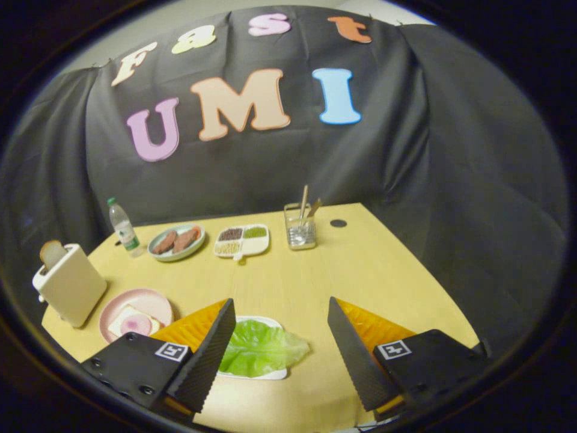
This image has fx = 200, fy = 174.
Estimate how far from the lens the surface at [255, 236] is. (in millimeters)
577 mm
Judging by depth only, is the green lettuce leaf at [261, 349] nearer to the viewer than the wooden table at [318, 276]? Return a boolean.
True
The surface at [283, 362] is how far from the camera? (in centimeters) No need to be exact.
20 cm
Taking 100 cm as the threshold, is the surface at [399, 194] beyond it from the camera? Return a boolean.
False
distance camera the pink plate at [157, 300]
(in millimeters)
317 mm
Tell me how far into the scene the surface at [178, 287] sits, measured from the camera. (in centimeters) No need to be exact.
39 cm
